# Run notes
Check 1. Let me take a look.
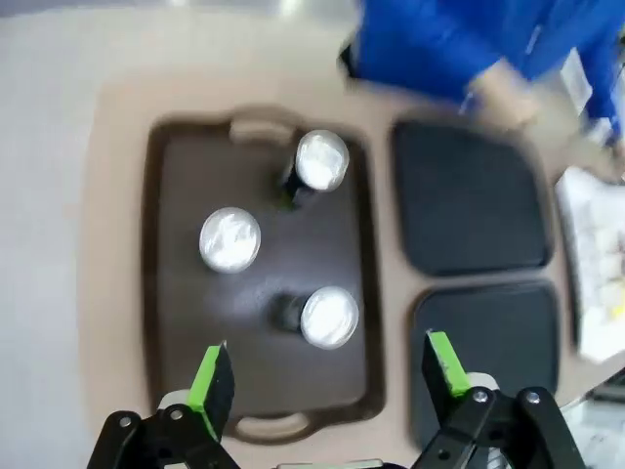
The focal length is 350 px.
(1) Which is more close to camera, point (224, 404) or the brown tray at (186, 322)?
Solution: Point (224, 404).
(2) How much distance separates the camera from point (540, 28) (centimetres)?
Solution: 39.7 cm.
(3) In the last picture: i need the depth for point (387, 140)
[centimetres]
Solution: 50.1 cm.
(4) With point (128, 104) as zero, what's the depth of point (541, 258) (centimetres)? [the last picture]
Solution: 14.4 cm.
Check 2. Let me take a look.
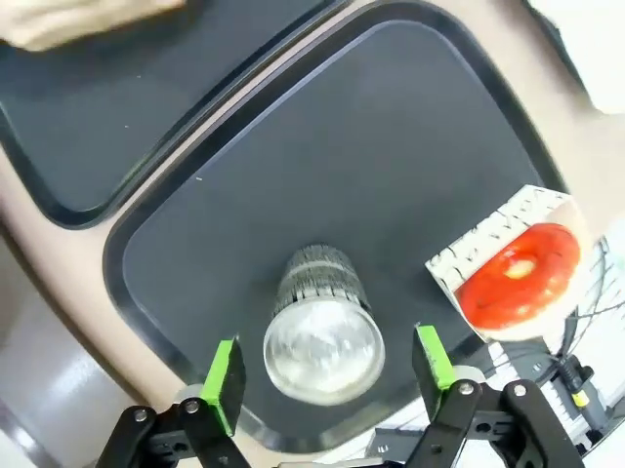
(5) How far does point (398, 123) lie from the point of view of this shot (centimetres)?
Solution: 23.0 cm.
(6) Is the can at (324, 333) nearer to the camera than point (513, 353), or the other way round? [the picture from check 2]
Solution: The can at (324, 333).
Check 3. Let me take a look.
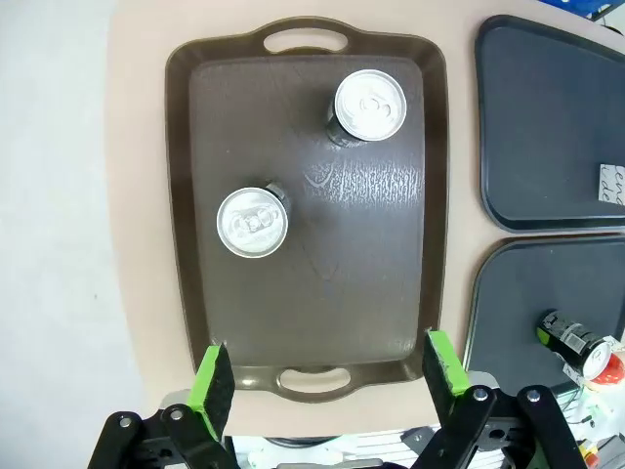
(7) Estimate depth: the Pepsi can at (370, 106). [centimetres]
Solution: 23.6 cm.
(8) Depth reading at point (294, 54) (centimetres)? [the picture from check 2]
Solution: 22.1 cm.
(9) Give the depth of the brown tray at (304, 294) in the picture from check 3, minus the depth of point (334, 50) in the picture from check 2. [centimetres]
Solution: 17.3 cm.
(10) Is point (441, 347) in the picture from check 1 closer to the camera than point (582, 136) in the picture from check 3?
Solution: Yes.
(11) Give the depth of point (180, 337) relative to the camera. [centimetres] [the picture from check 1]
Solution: 38.3 cm.
